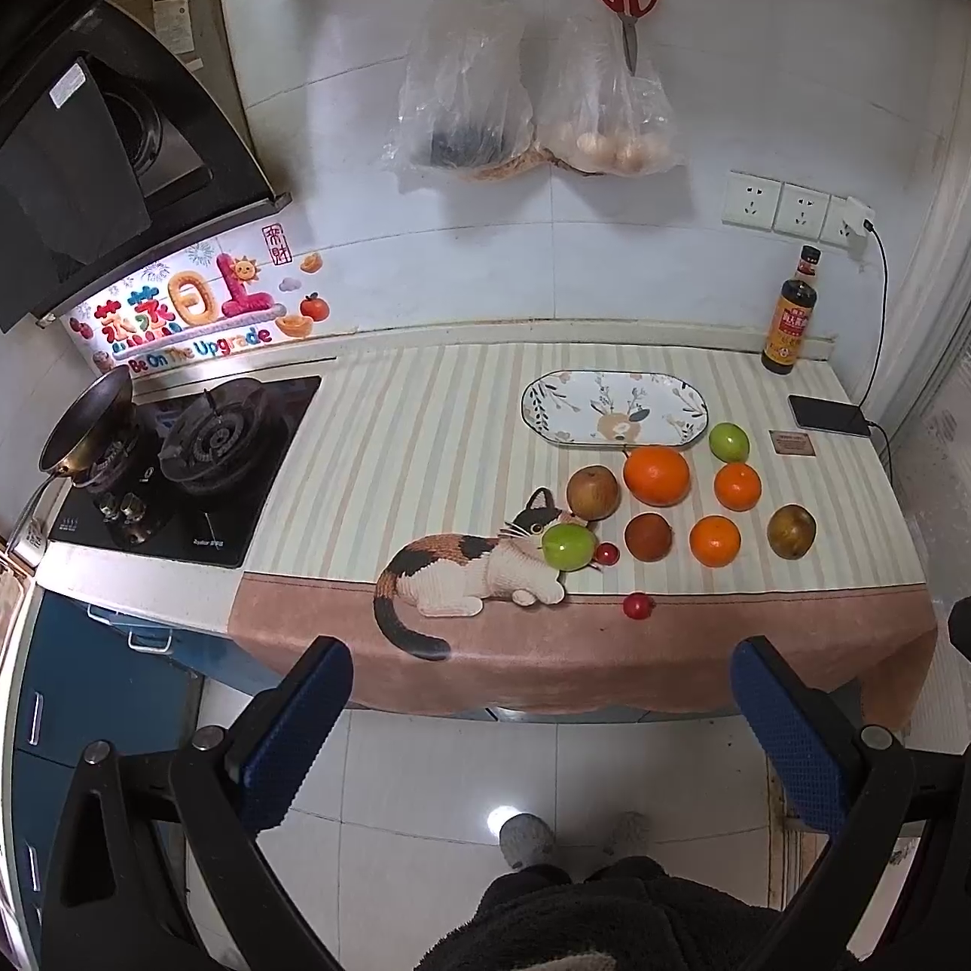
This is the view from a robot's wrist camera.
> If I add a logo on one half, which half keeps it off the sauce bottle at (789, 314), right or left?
Left
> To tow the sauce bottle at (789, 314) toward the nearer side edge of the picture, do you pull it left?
No
